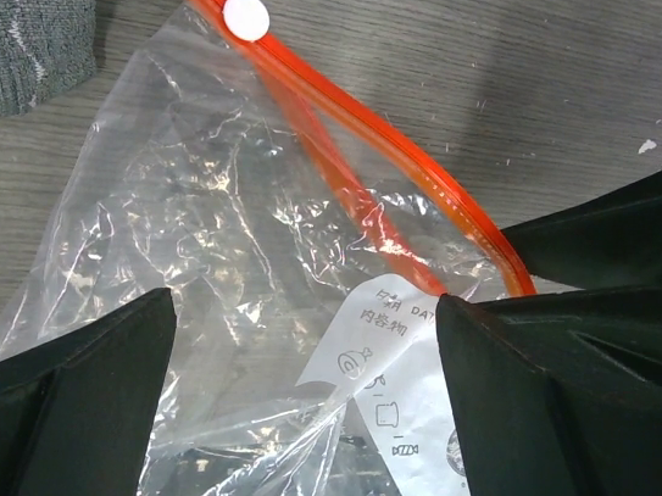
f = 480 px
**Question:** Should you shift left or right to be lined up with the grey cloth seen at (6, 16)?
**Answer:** left

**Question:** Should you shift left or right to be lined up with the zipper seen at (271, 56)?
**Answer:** left

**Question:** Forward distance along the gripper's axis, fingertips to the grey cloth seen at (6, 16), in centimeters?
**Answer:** 4.9 centimeters

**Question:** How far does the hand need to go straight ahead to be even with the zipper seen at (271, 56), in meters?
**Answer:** 0.077 meters

